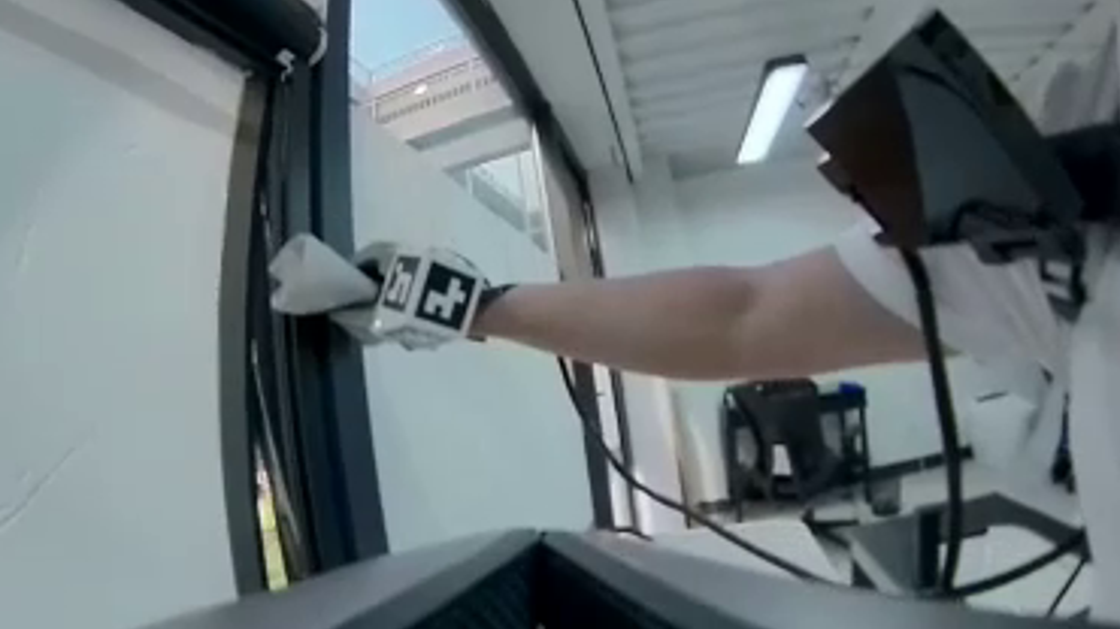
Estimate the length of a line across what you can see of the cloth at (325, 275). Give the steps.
Physical span ~ 8.7 cm
Endpoints: (270, 275), (364, 275)
Apparent span = 364 - 270 = 94 px
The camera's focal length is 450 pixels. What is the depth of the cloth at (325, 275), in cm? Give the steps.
Distance from the camera = focal length * physical span / apparent span = 450 * 8.7 / 94 = 41.6 cm
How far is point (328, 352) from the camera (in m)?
0.42
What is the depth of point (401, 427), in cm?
61.9
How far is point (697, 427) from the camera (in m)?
2.11
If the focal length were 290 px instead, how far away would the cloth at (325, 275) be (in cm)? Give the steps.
Distance from the camera = focal length * physical span / apparent span = 290 * 8.7 / 94 = 26.8 cm
